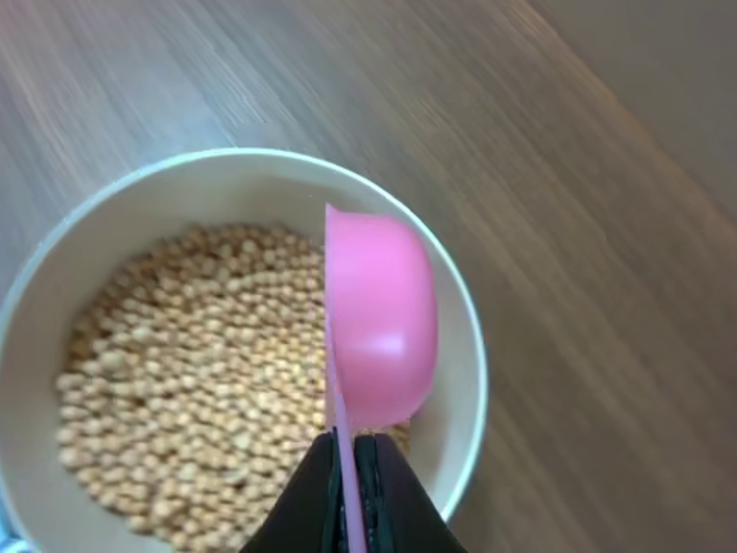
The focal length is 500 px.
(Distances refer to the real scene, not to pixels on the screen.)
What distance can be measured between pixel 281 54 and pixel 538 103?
18.9 cm

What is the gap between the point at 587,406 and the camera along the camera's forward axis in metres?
0.291

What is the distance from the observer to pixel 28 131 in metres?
0.294

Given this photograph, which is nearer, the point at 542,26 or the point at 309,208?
the point at 309,208

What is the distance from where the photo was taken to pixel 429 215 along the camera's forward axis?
319mm

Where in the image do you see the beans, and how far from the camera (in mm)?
[191,369], 210 mm

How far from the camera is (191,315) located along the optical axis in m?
0.215

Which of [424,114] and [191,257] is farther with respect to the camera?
[424,114]

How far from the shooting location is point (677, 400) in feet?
0.988

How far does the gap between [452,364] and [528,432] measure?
0.376 feet

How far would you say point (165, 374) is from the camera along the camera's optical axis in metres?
0.205

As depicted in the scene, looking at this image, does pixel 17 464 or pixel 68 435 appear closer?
pixel 17 464

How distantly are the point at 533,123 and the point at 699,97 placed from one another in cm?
14.8

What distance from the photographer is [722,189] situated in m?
0.364

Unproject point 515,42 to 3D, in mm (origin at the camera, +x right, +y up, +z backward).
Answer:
(114, 182, -386)

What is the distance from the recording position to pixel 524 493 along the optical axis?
10.53 inches

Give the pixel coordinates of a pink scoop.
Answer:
[380, 314]

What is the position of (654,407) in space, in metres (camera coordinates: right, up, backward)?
(0.170, -0.078, -0.297)

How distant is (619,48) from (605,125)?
79 mm
